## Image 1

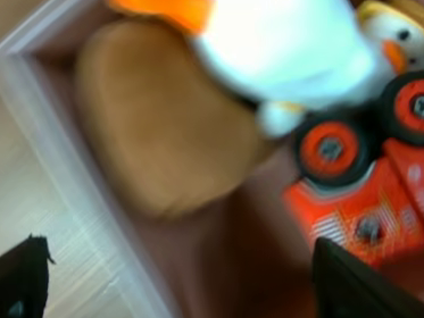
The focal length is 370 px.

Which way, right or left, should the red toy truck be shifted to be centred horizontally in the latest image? left
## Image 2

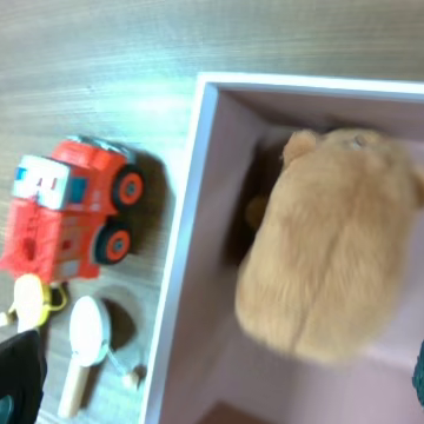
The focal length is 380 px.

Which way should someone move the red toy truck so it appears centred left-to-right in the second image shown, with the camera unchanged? right
